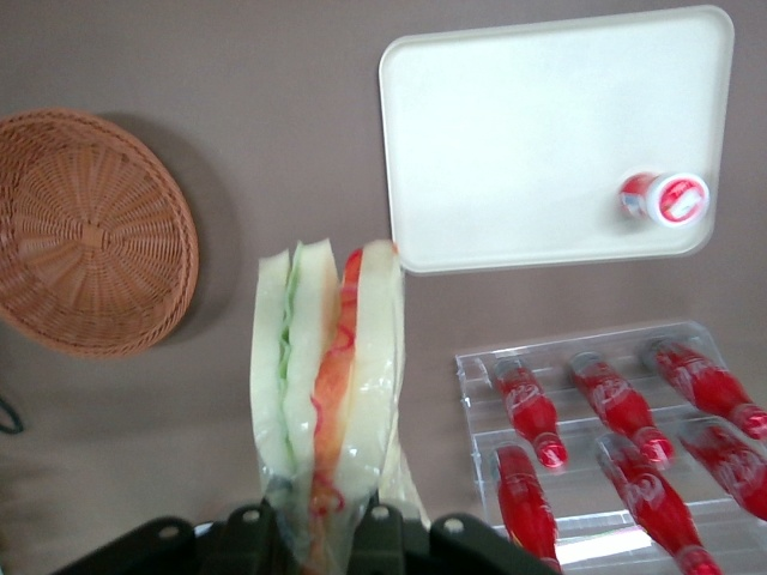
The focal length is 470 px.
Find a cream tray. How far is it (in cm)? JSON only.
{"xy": [527, 132], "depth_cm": 53.0}
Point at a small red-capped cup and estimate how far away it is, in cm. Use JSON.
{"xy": [663, 198], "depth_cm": 47.4}
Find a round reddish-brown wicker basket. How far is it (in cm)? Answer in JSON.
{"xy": [89, 232], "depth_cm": 56.7}
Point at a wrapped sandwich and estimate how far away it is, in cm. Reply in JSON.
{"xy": [326, 383], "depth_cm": 13.8}
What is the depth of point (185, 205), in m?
0.518
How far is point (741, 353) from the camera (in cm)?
59.4
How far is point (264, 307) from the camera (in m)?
0.163
